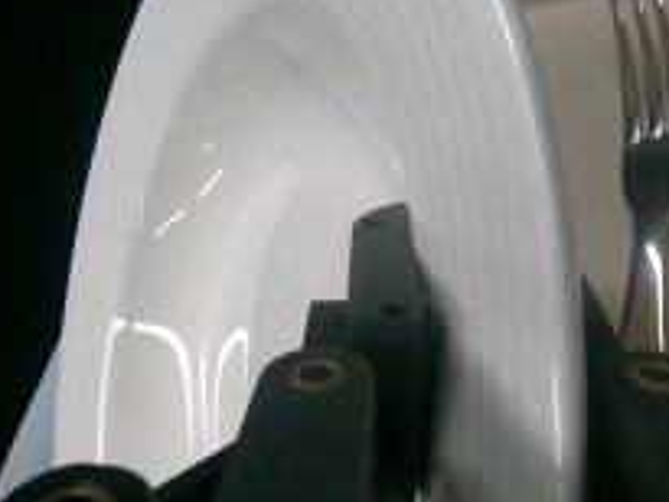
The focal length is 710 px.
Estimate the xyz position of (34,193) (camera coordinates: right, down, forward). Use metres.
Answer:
(-0.431, -0.083, 1.058)

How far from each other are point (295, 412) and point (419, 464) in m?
0.02

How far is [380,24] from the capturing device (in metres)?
0.10

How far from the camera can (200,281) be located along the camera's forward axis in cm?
20.7

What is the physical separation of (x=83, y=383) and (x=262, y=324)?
69 mm

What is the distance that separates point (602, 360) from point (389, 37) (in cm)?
5.0

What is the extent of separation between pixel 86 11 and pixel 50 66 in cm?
9.7

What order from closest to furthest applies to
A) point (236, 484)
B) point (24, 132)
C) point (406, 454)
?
1. point (236, 484)
2. point (406, 454)
3. point (24, 132)

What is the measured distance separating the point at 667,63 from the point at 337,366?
148 mm

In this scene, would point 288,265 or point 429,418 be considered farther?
point 288,265

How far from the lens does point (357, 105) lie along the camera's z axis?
0.15 m

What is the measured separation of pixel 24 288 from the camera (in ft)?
3.49

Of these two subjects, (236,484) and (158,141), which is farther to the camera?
(158,141)

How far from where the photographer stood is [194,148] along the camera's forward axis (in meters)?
0.20

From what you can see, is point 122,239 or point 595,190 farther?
point 122,239

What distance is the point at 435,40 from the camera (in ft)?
0.28

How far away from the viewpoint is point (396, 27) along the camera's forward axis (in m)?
0.09

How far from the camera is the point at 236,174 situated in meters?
0.20

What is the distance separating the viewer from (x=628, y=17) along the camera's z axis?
0.641 ft

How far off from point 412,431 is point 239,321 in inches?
4.79

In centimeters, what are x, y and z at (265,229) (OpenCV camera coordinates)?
(-1.8, -0.6, 19.3)

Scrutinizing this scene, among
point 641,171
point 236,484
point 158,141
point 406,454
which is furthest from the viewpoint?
point 158,141

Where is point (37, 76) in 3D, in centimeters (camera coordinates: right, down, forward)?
(-42.0, -24.9, 104.0)
